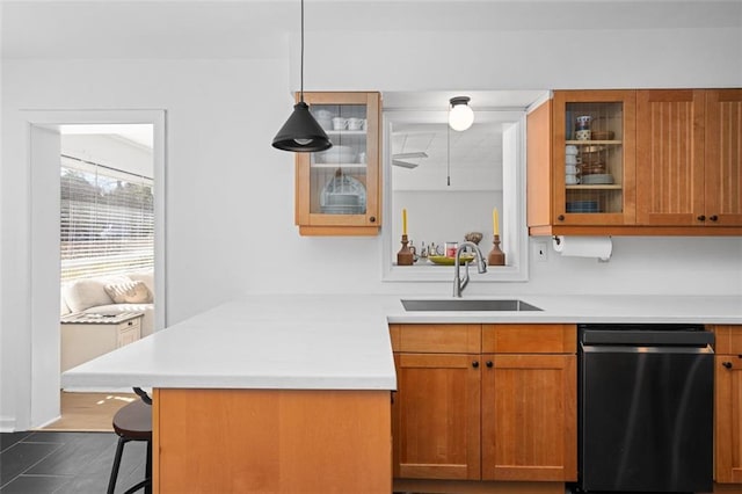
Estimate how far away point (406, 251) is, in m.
2.996
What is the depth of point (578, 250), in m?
2.775
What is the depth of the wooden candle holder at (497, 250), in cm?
298.2
